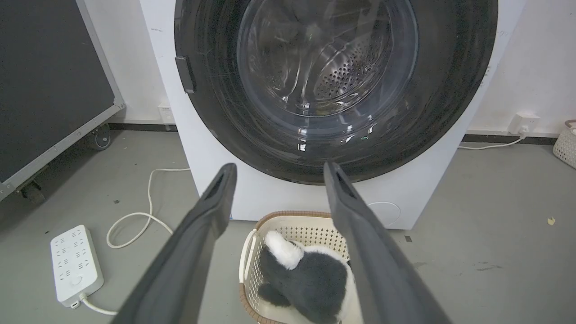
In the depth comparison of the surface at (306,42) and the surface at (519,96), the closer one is the surface at (306,42).
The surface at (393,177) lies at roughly 51 centimetres from the camera.
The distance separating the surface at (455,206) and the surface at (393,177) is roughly 41 centimetres.
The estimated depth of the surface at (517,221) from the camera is 66 centimetres.
